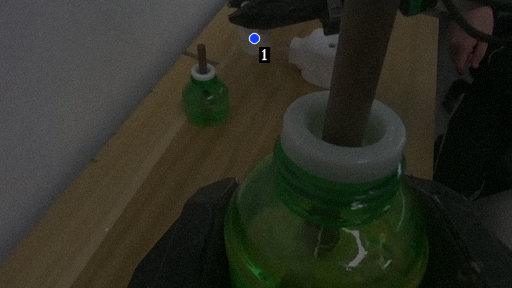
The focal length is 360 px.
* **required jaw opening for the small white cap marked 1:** 2.8 cm.
